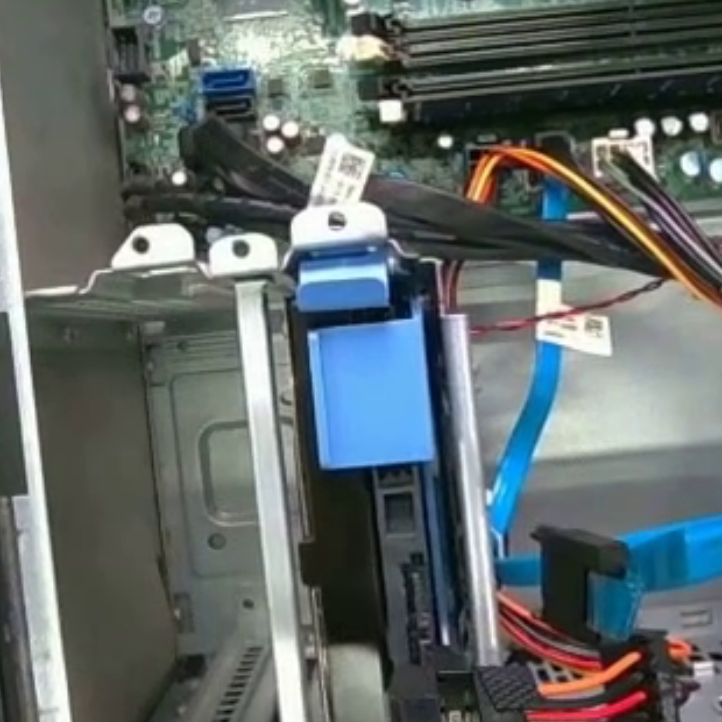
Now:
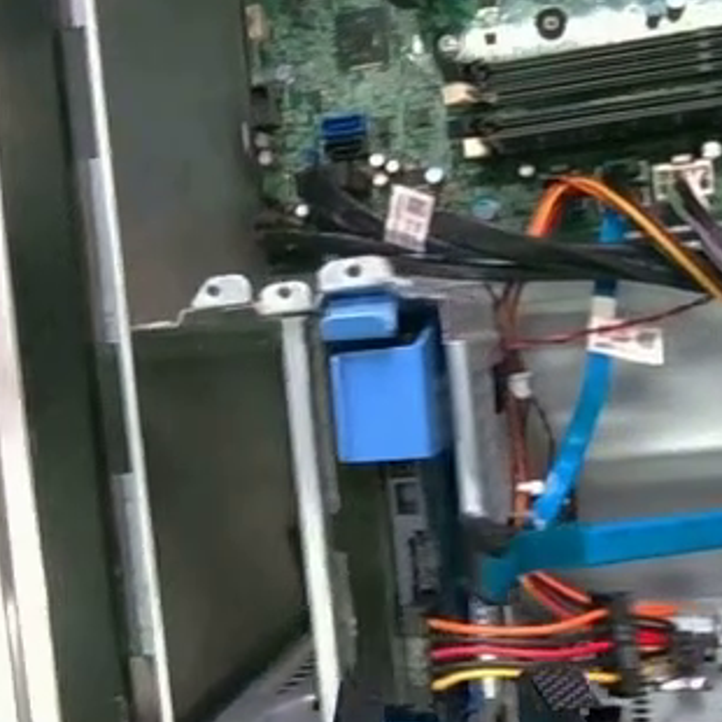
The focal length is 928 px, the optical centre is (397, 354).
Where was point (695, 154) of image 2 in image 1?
[630, 130]
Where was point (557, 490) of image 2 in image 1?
[506, 499]
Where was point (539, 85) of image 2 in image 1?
[459, 46]
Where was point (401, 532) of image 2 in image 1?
[392, 556]
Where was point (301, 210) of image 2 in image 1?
[179, 178]
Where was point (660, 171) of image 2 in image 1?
[597, 145]
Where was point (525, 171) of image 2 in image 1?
[443, 141]
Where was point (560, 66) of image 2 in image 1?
[482, 27]
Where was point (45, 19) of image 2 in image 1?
out of view
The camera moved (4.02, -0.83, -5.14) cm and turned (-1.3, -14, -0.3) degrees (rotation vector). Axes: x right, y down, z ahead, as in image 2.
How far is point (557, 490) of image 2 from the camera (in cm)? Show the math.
Match in image 1: (506, 499)
Lens distortion: small
Corrected for the turn = (506, 499) rotated by (1.3, 14, 0.3) degrees = (746, 487)
Parallax in x = 746 - 557 = 189 px
Pixels from centre = 746 - 397 = 349 px
Depth = (focal length * move right - pixels from centre * move ahead) / parallax = (928 * 4.02 - 349 * (-5.14)) / 189 = (3730.56 - (-1793.86)) / 189 = 5524.42 / 189 = 29.2 cm
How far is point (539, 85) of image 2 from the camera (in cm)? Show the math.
Match in image 1: (459, 46)
Lens distortion: small
Corrected for the turn = (459, 46) rotated by (1.3, 14, 0.3) degrees = (699, 8)
Parallax in x = 699 - 539 = 160 px
Pixels from centre = 699 - 397 = 302 px
Depth = (focal length * move right - pixels from centre * move ahead) / parallax = (928 * 4.02 - 302 * (-5.14)) / 160 = (3730.56 - (-1552.28)) / 160 = 5282.84 / 160 = 33.0 cm
